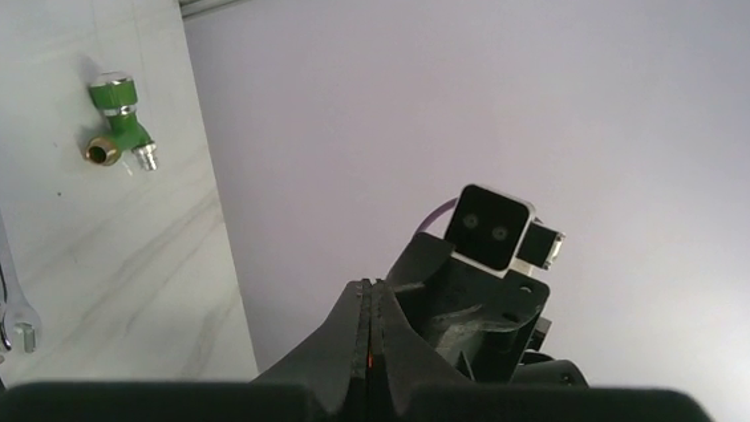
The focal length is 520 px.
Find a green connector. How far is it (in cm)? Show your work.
Pixel: (112, 92)
Edges: (121, 152), (126, 74)
Apparent span = sqrt((126 - 121)^2 + (152 - 74)^2) = 78 px
Real span: about 7.3 cm
Distance = focal length * real span / apparent span = 520 * 7.3 / 78 = 48.7 cm
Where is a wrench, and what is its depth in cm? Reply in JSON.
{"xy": [15, 317], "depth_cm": 31.9}
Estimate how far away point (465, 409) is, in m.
0.03
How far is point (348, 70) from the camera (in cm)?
82.9
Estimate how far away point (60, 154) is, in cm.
41.5
